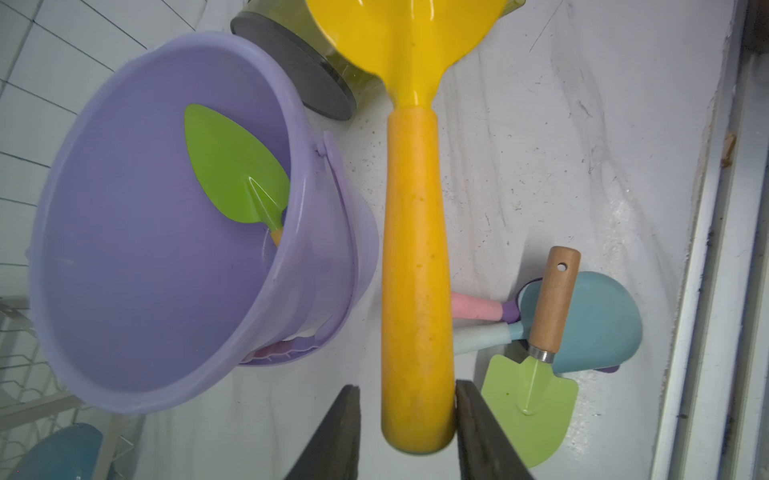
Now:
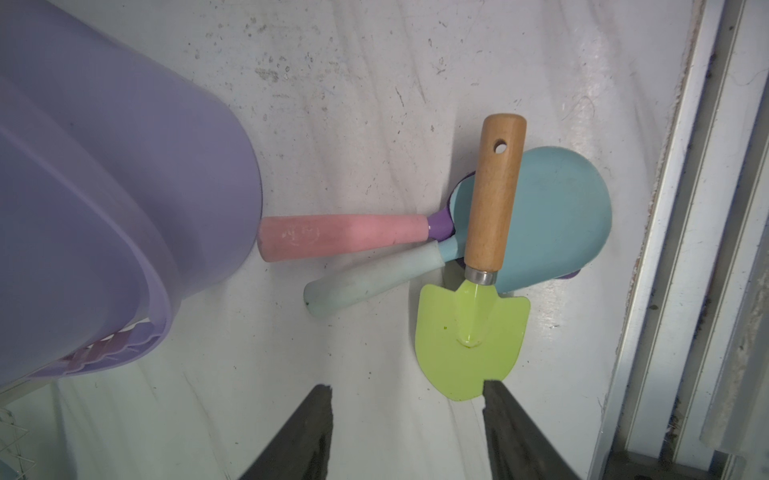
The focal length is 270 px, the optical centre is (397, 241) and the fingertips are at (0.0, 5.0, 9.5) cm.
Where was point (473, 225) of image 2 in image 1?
[539, 316]
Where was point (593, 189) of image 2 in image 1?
[627, 307]
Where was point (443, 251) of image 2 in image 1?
[512, 331]
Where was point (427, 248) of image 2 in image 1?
[499, 326]
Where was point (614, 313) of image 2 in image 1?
[649, 413]
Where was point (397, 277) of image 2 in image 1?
[474, 344]
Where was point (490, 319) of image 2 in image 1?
[545, 394]
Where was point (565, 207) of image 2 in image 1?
[606, 316]
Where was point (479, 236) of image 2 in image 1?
[544, 324]
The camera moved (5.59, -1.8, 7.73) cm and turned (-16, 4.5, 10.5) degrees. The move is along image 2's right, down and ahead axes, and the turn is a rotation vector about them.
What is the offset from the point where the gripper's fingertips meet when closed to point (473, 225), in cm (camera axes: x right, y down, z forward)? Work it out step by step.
Match in image 1: (539, 316)
Lens distortion: small
Without the rotation = (539, 316) rotated by (16, -4.5, -10.5) degrees = (514, 214)
Shift in x = 514 − 473 = 41 px
Pixels from centre = 514 − 397 = 117 px
Depth = (focal length × move right − pixels from centre × move ahead) ÷ shift = (270 × 5.59 − 117 × 7.73) ÷ 41 = (1509.3 − 904.41) ÷ 41 = 604.89 ÷ 41 = 14.8 cm
Right of the camera = (x − centre x) × depth ÷ focal length = (473 − 397) × 14.8 ÷ 270 = 4.2 cm
Down from the camera = (y − centre y) × depth ÷ focal length = (225 − 241) × 14.8 ÷ 270 = -0.9 cm
From the fingertips = (right, down, depth) − fingertips = (4.2, -0.9, 14.8) − (0.0, 5.0, 9.5) = (4.2, -5.9, 5.3) cm
Between the fingers? no
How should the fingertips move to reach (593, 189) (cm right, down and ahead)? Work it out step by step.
Match in image 1: (627, 307)
Lens distortion: small
Without the rotation = (627, 307) rotated by (16, -4.5, -10.5) degrees = (592, 191)
Shift in y = 191 − 189 = 2 px, too small to triangulate
Depth by eye ≈ 14.9 cm
Right of the camera ≈ 10.8 cm
Down from the camera ≈ -2.7 cm
From the fingertips = (right, down, depth) − fingertips = (10.8, -2.7, 14.9) − (0.0, 5.0, 9.5) = (10.8, -7.7, 5.4) cm
Between the fingers? no
